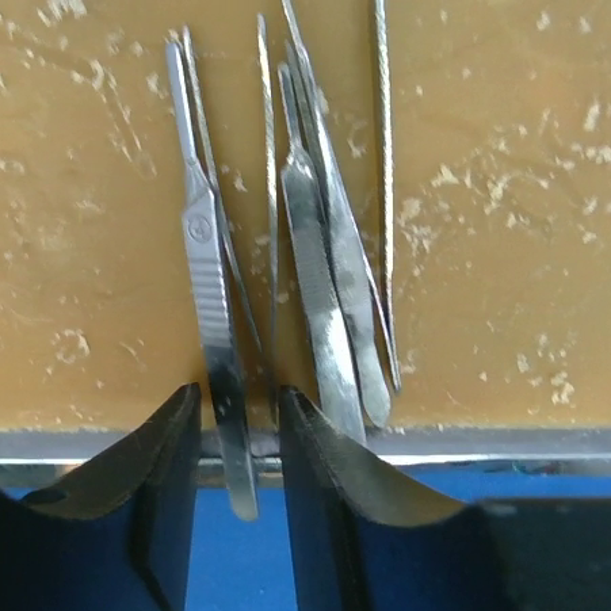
Operator: how far is the thin silver instrument near [207, 270] away from the gripper tips
A: 16 mm B: 39 mm C: 25 mm D: 62 mm
Robot: B
